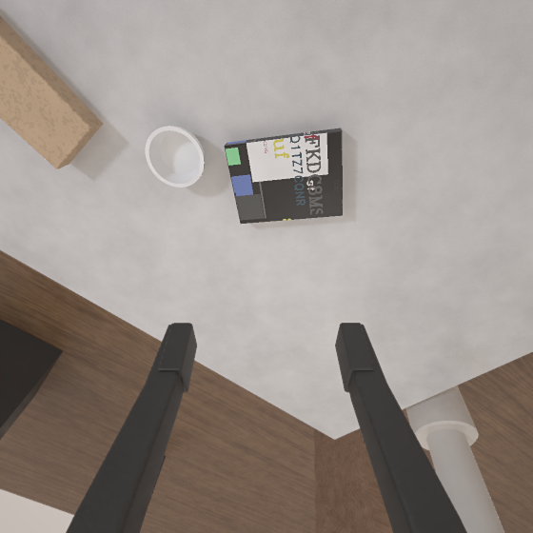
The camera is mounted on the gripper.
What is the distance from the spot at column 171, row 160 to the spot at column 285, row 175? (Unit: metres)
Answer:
approx. 0.108 meters
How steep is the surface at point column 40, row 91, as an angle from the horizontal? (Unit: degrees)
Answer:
approx. 0 degrees
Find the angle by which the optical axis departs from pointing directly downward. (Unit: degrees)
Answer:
approx. 35 degrees
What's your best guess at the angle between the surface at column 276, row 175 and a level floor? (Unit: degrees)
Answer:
approx. 0 degrees
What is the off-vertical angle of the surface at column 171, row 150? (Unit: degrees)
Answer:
approx. 90 degrees
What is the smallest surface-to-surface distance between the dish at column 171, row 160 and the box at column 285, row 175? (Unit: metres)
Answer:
approx. 0.019 meters
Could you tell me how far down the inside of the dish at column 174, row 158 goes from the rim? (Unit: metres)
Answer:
approx. 0.014 meters
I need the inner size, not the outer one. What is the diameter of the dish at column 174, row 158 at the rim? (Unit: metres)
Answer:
approx. 0.046 meters
